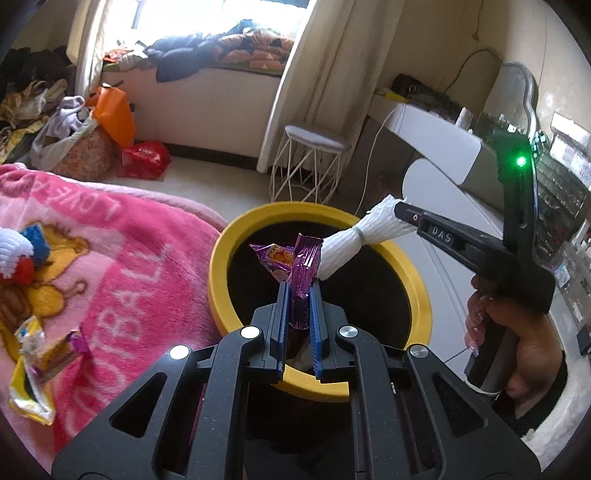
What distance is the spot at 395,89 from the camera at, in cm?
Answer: 102.1 centimeters.
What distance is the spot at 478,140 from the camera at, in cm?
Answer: 38.6 centimeters.
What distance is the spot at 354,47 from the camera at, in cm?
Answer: 86.9 centimeters.
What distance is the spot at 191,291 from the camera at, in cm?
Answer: 20.8 centimeters.
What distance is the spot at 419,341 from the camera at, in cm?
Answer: 19.9 centimeters.
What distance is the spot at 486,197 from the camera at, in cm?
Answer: 47.0 centimeters.
